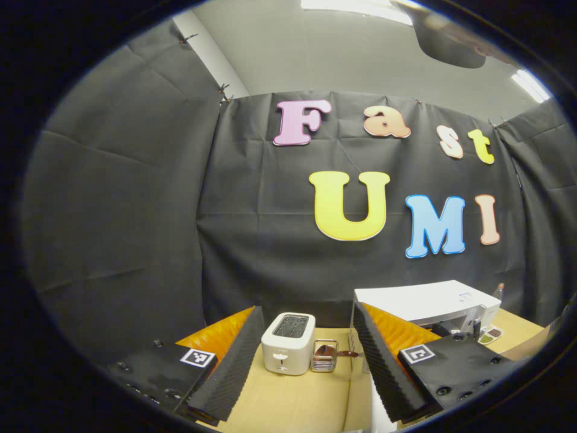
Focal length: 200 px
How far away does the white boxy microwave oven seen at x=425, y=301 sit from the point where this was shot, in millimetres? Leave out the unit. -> 419
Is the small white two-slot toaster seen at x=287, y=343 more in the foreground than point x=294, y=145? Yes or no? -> yes
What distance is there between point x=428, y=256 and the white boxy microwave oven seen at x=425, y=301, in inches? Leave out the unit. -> 14.9
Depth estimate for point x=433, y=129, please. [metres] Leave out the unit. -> 0.775
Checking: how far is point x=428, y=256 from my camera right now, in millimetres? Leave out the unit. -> 703
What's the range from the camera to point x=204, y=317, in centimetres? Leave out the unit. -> 82.8
